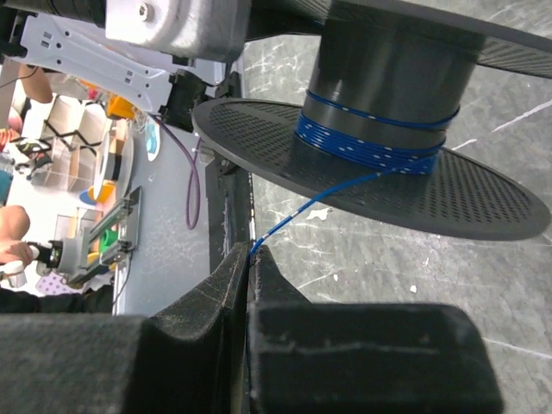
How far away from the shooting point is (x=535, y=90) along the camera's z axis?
315 millimetres

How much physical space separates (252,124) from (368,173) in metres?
0.07

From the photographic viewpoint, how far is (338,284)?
426 millimetres

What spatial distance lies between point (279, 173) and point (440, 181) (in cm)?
9.1

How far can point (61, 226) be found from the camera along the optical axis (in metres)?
2.47

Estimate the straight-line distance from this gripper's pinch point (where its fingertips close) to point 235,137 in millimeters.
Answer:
67

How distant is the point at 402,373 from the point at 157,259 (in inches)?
31.94

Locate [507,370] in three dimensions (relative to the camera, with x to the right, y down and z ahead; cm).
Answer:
(17.7, 12.5, 28.9)

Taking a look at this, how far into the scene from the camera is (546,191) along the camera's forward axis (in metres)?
0.29

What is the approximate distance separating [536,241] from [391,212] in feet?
0.69

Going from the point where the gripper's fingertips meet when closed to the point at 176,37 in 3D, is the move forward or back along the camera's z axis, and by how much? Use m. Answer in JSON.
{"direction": "back", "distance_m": 0.030}

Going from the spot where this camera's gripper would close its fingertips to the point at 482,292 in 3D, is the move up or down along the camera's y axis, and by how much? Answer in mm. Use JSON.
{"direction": "down", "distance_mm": 53}

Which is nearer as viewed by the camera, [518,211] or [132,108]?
[518,211]

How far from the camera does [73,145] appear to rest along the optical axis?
273.9 centimetres

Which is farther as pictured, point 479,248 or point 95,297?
point 95,297

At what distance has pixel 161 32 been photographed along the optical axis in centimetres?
11.8

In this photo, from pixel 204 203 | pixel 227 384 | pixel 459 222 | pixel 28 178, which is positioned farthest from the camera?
pixel 28 178

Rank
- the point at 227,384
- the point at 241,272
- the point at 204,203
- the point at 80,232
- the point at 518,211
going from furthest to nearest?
1. the point at 80,232
2. the point at 204,203
3. the point at 518,211
4. the point at 241,272
5. the point at 227,384

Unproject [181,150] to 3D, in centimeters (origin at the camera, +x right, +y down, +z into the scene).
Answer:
(-20.7, -12.3, 81.0)

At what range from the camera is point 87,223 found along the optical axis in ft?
8.46

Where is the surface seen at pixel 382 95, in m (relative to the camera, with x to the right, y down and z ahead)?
(0.049, -0.052, 0.175)

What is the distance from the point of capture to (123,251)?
928 millimetres

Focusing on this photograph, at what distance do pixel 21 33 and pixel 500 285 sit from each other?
0.55m

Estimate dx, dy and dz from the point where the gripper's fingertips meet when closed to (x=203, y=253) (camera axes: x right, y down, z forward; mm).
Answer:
(-117, 62, 502)

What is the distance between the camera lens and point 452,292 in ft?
1.09

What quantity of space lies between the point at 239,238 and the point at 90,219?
7.866 feet
